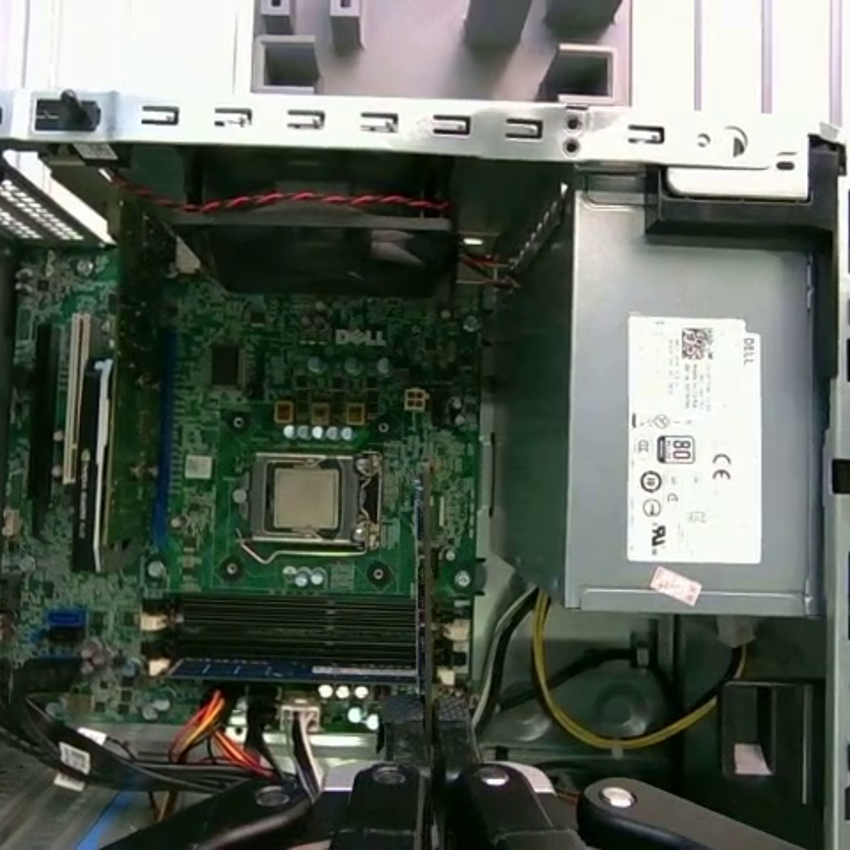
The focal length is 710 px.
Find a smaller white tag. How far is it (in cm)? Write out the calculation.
Location: (668, 583)
Edge pixels: (654, 576), (698, 596)
Size in the image = √((698 - 654)² + (596 - 576)²) = 48 px
Real size ≈ 1.5 cm
Distance from the camera = focal length · real size / size in the image = 710 · 1.5 / 48 = 22.2 cm
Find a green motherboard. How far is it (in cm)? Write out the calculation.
Location: (243, 486)
Edge pixels: (7, 453), (476, 496)
Size in the image = √((476 - 7)² + (496 - 453)²) = 471 px
Real size ≈ 24.3 cm
Distance from the camera = focal length · real size / size in the image = 710 · 24.3 / 471 = 36.6 cm
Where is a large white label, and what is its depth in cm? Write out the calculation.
Location: (695, 367)
Edge pixels: (694, 319), (694, 562)
Size in the image = 562 - 319 = 243 px
Real size ≈ 7.7 cm
Distance from the camera = focal length · real size / size in the image = 710 · 7.7 / 243 = 22.5 cm
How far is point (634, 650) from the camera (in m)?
0.366
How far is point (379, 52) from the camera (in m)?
0.381
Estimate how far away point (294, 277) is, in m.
0.297
